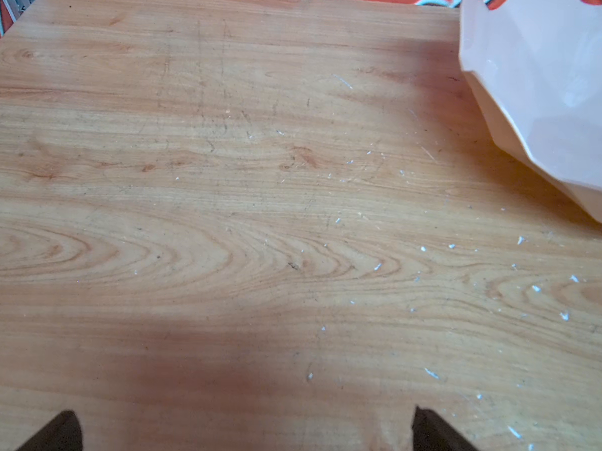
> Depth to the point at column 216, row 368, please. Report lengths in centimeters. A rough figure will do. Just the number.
16
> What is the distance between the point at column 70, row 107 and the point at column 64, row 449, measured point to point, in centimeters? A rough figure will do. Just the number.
25
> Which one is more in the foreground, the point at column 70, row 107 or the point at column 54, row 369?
point at column 54, row 369
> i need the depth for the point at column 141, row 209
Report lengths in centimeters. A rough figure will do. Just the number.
20
